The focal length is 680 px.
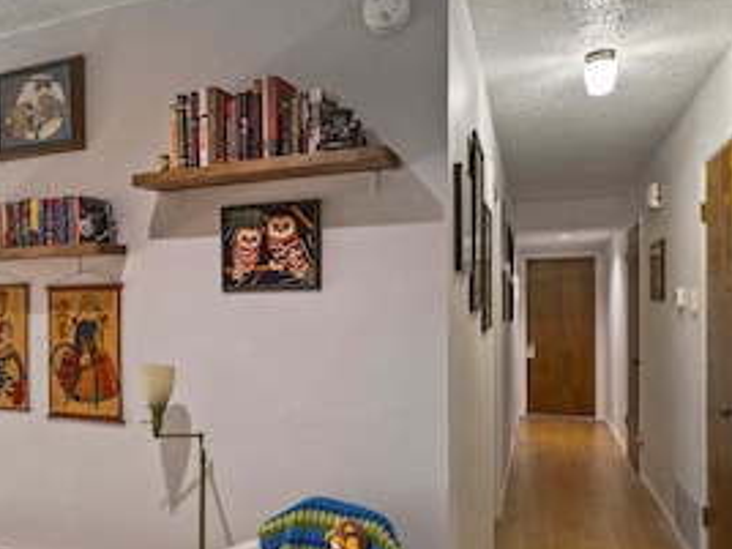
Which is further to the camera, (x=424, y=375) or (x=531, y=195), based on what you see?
(x=531, y=195)

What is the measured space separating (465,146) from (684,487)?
8.74 feet

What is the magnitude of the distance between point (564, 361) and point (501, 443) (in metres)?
4.44

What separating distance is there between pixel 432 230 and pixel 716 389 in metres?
1.96

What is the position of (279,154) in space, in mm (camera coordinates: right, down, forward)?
(-291, -371, 2148)

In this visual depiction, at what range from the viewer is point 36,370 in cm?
251

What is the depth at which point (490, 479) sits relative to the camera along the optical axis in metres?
3.68

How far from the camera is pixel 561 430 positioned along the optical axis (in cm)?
831

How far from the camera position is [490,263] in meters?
3.73

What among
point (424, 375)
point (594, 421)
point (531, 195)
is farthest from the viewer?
point (594, 421)

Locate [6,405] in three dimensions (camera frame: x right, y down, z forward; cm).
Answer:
(-150, 54, 252)

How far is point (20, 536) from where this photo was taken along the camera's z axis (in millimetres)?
2476

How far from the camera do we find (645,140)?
5.26 meters

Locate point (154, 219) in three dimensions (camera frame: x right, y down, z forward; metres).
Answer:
(-0.79, -0.20, 2.39)

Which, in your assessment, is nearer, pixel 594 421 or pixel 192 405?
pixel 192 405

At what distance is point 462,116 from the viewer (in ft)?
8.47

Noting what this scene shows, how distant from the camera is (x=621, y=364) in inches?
296

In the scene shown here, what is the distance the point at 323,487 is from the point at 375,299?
630mm

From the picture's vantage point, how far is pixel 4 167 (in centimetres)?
260

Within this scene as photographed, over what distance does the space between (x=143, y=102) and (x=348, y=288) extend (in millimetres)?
1055

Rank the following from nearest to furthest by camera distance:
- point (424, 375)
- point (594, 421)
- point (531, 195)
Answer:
point (424, 375), point (531, 195), point (594, 421)

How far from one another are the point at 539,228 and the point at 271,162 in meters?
5.86
